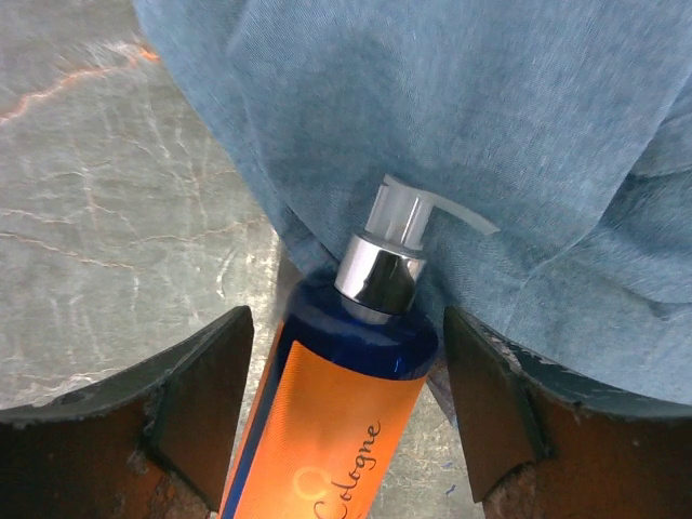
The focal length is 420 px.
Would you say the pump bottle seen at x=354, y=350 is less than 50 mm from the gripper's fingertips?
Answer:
Yes.
